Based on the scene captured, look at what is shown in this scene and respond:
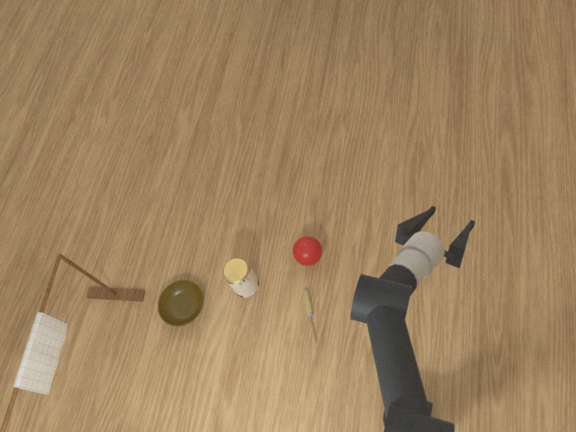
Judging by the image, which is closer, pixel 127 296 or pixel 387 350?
pixel 387 350

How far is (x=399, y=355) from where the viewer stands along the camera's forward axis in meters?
0.69

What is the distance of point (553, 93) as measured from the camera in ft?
4.69

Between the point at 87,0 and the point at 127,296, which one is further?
the point at 87,0

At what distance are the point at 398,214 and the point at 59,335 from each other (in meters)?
0.87

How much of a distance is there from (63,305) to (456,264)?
103.6 centimetres

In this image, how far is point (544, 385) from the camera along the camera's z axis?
109.9cm

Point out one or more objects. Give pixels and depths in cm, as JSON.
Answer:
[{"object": "bowl", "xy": [181, 302], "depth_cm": 131.2}, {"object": "screwdriver", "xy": [309, 308], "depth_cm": 124.1}, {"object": "can", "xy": [240, 277], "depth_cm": 119.0}]

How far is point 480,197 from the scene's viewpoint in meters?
1.32

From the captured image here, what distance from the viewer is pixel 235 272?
1.20m

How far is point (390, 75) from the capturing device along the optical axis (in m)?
1.55

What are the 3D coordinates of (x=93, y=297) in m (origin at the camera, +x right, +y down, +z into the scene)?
(-0.520, 0.217, 1.349)

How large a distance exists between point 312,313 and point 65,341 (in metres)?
0.65

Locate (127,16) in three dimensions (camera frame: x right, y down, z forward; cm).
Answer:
(-59.3, -73.4, 185.8)

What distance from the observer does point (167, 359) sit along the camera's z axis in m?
1.25

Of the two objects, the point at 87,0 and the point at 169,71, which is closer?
the point at 169,71

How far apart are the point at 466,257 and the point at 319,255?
365mm

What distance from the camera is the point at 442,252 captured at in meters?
0.88
